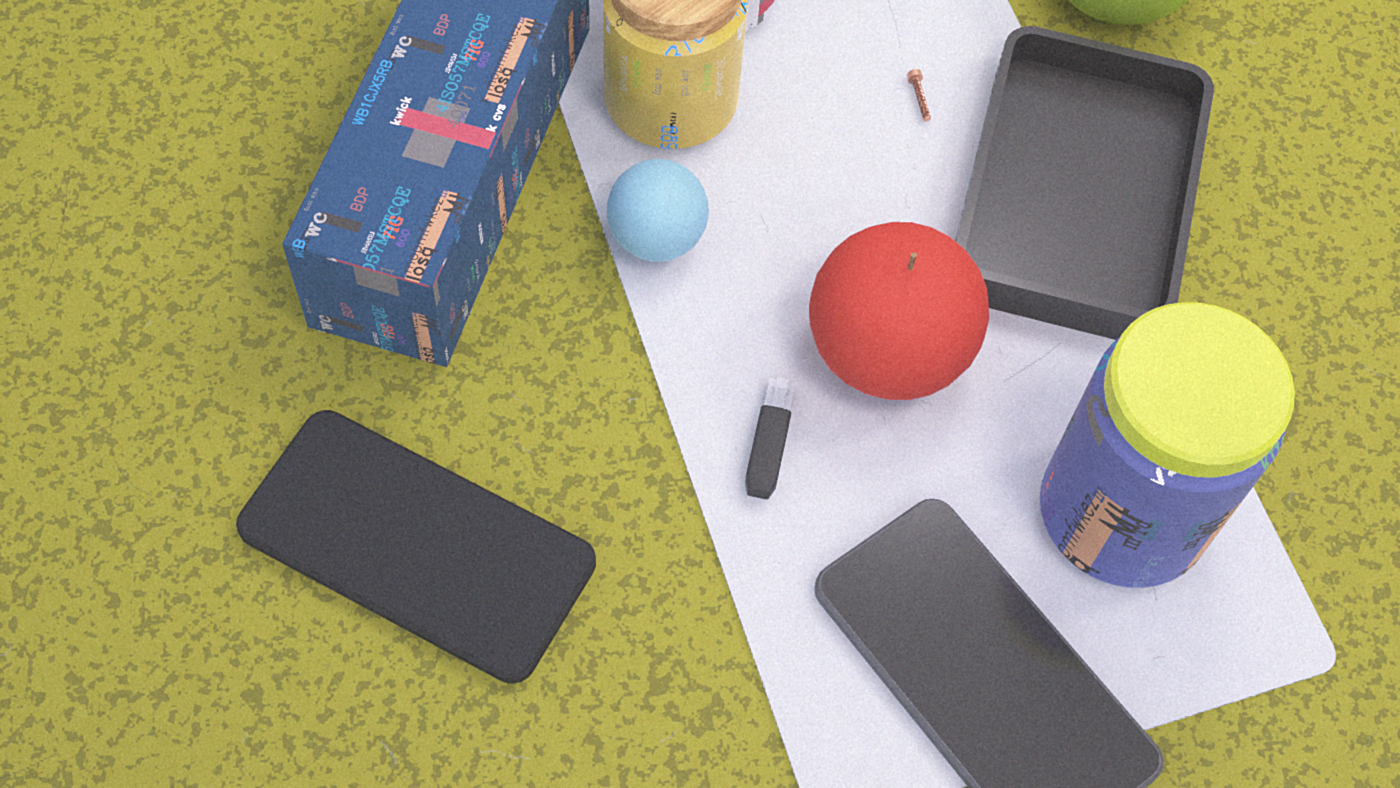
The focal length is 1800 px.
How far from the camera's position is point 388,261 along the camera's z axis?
0.741 meters

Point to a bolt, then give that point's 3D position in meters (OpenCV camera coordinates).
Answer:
(916, 82), at (0.105, -0.151, 0.876)

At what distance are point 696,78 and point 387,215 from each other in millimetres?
155

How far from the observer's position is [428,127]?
773 mm

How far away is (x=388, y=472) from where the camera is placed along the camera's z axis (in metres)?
0.768

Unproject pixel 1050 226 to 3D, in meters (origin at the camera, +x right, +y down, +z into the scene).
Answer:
(0.164, -0.078, 0.843)

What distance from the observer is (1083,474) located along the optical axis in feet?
2.334

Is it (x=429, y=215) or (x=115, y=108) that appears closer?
(x=429, y=215)

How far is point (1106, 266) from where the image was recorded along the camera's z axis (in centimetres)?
83.4

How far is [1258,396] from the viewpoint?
66.9cm

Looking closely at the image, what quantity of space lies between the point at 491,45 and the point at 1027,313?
269 mm

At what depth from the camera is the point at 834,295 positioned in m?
0.756

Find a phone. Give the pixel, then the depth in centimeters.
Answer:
(980, 661), 73.7 centimeters

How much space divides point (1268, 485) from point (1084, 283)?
0.123 metres

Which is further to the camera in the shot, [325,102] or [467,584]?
[325,102]

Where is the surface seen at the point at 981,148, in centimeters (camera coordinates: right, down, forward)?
(13.1, -11.4, 83.8)

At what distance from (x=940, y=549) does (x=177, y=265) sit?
1.201 ft

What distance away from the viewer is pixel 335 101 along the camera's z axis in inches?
34.10

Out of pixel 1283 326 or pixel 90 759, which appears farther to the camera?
pixel 1283 326
